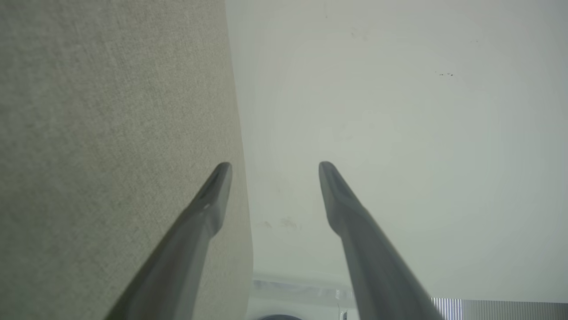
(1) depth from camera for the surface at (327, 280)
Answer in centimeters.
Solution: 113 cm
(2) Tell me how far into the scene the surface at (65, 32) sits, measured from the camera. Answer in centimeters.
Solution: 10 cm
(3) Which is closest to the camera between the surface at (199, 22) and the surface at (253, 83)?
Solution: the surface at (199, 22)
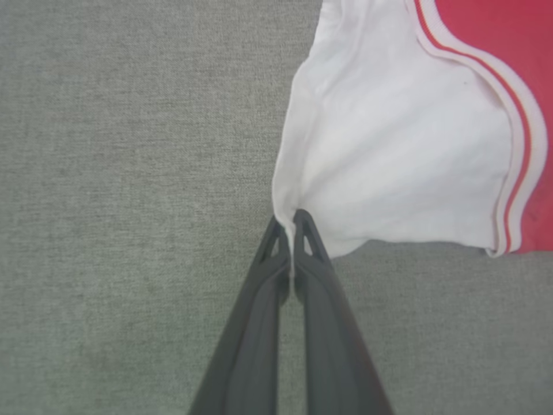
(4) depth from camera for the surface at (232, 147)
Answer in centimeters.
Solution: 14 cm
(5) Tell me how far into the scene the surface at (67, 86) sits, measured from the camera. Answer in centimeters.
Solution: 15 cm
